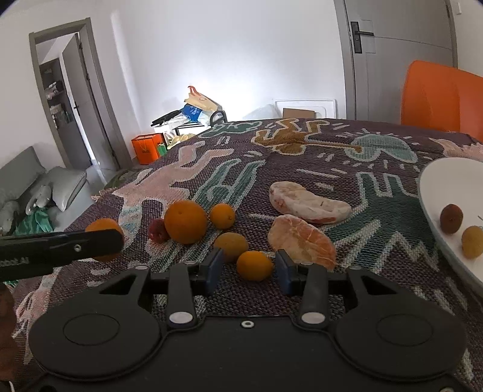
From the camera, how far is the yellowish fruit at (231, 246)? A rough figure will do.
17 cm

Distance from camera: which is greater, the white plate at (438, 193) or pixel (237, 11)?
Pixel (237, 11)

Is the distance from the camera to the small orange fruit at (255, 265) smaller than the distance from the camera to pixel (321, 206)? Yes or no?
Yes

Does pixel (308, 123) sit beyond the 60 cm mark from the camera? Yes or no?
No

What's the camera's distance to pixel (69, 113)? A rough figure will do.
264 cm

Depth to pixel (204, 26), please. A rough figure will do.
142 cm

how much further is pixel (243, 75) than pixel (325, 146) from the cam
A rough figure will do.
127 cm

Can you estimate how far pixel (237, 11) is from pixel (204, 26)? A rough figure will do.
32 cm

